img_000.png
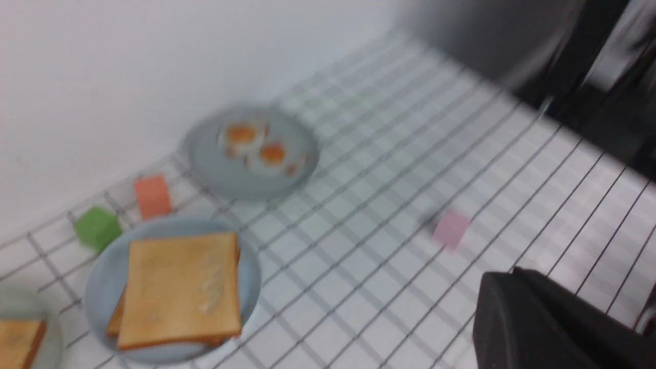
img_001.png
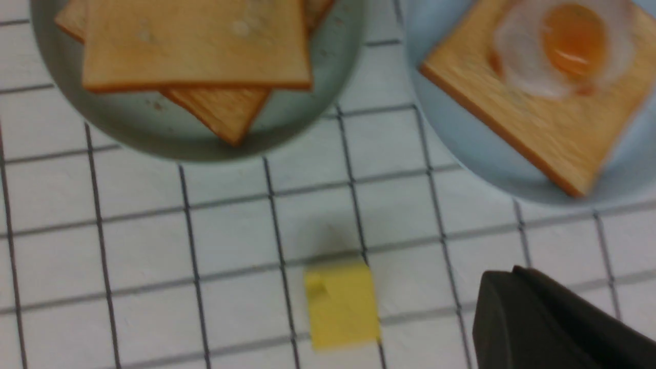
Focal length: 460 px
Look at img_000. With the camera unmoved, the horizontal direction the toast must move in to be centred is right.
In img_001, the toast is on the right.
